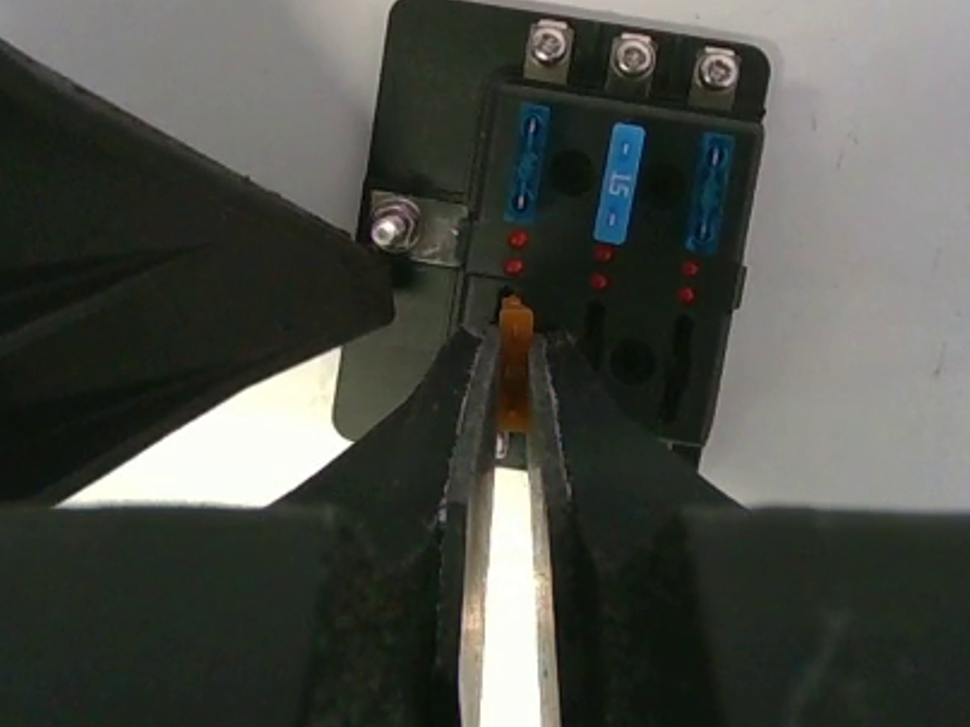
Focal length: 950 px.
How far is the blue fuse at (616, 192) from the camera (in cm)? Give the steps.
Real span ≈ 2.0 cm
Edge pixels: (608, 243), (629, 125)
Span in pixels = √((629 - 608)² + (243 - 125)²) = 120 px
Distance from the camera = focal length × real span / span in pixels = 950 × 2.0 / 120 = 15.8 cm
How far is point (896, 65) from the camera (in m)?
0.173
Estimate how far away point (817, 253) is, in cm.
17.7
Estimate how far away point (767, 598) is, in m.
0.035
